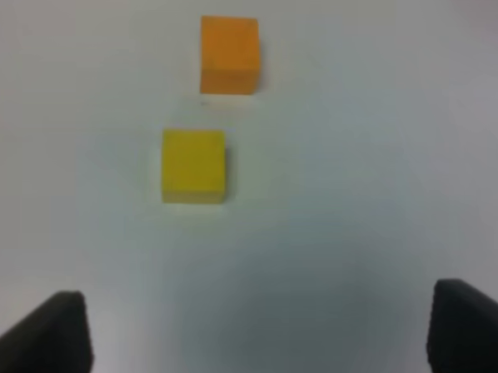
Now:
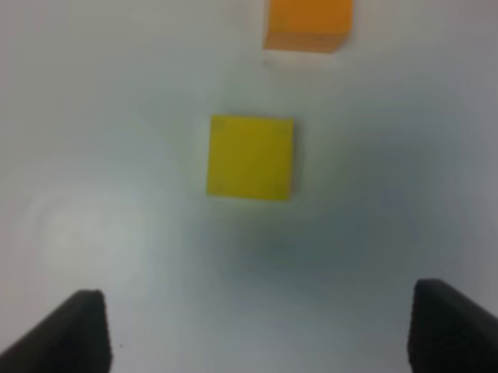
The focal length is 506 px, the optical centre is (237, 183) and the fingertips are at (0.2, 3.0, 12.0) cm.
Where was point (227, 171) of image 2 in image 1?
[176, 170]
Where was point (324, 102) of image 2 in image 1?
[248, 129]
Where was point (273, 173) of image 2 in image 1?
[212, 169]
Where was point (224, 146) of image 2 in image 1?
[173, 151]
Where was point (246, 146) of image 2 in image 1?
[190, 150]
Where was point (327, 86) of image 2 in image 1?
[250, 118]
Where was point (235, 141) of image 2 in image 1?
[181, 148]
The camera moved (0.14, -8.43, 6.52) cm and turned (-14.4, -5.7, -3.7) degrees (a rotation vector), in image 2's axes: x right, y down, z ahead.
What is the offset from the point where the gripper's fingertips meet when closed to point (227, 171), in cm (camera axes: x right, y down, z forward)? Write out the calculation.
In image 1: (176, 170)
Lens distortion: small
With the camera's turn undone = (176, 170) rotated by (14.4, 5.7, 3.7) degrees = (231, 37)
Disparity in y = 37 - 171 = -134 px
Pixels from centre = 37 - 183 = -146 px
Depth = (focal length × move down - pixels from centre × move ahead) / disparity = (506 × (-8.43) - (-146) × 6.52) / (-134) = (-4265.58 - (-951.92)) / (-134) = -3313.66 / (-134) = 24.7 cm
Right of the camera = (x - centre x) × depth / focal length = (227 - 237) × 24.7 / 506 = -0.5 cm
Down from the camera = (y - centre y) × depth / focal length = (171 - 183) × 24.7 / 506 = -0.6 cm
From the fingertips = (right, down, depth) - fingertips = (-0.5, -0.6, 24.7) - (0.2, 3.0, 12.0) = (-0.7, -3.6, 12.7) cm
Between the fingers? no
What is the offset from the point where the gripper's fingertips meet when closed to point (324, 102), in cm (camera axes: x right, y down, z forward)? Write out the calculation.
In image 1: (248, 129)
Lens distortion: small
With the camera's turn undone = (248, 129) rotated by (14.4, 5.7, 3.7) degrees = (309, -4)
Disparity in y = -4 - 102 = -106 px
Pixels from centre = -4 - 183 = -187 px
Depth = (focal length × move down - pixels from centre × move ahead) / disparity = (506 × (-8.43) - (-187) × 6.52) / (-106) = (-4265.58 - (-1219.24)) / (-106) = -3046.34 / (-106) = 28.7 cm
Right of the camera = (x - centre x) × depth / focal length = (324 - 237) × 28.7 / 506 = 4.9 cm
Down from the camera = (y - centre y) × depth / focal length = (102 - 183) × 28.7 / 506 = -4.6 cm
From the fingertips = (right, down, depth) - fingertips = (4.9, -4.6, 28.7) - (0.2, 3.0, 12.0) = (4.7, -7.6, 16.7) cm
Between the fingers? no
